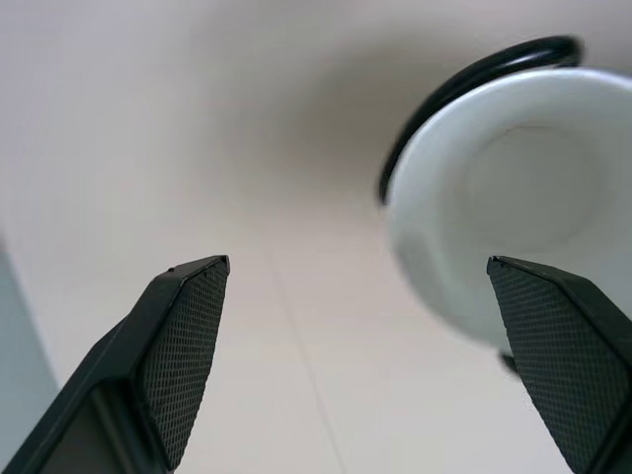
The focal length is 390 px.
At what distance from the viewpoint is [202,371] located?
8.2cm

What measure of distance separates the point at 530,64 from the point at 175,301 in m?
0.108

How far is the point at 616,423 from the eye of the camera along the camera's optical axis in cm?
6.1

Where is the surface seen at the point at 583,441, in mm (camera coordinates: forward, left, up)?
(67, -47, -36)

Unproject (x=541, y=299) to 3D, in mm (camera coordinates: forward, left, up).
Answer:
(79, -46, -13)

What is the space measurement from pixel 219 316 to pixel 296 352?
236 mm

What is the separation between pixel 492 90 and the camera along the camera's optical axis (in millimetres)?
109

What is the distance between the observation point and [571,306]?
7.0 cm

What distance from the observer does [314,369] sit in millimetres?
320

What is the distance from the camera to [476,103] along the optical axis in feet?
0.375

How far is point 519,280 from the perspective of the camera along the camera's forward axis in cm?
8.8

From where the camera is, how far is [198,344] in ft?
0.260

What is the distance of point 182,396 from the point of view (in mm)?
70

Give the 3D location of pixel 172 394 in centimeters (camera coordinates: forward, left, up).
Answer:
(6.7, 2.5, -2.7)
